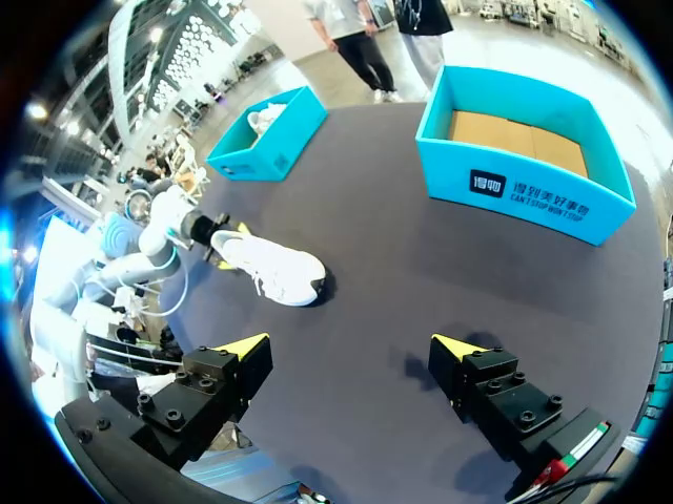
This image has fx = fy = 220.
**Question:** How far away from the viewer does pixel column 391, row 126 sit? Give it in cm. Round it.
**Answer:** 49

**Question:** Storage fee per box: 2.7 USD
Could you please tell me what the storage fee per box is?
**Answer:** 2.7 USD

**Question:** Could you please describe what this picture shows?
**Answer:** A robot's gripper is held over a dark grey table with a white sneaker and two open turquoise boxes on it, while another robot arm reaches in from the left and people stand in the background.

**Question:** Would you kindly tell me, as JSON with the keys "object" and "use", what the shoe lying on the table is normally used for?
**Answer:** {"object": "shoe", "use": "worn on the foot for protection and comfort when walking"}

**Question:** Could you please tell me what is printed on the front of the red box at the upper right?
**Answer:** The box is actually turquoise, not red, and its front has Chinese characters and the words "CAN'T STOP WON'T STOP".

**Question:** Tell me the distance between the camera and the sneaker located at column 271, row 266. Give it in cm. Round it.
**Answer:** 38

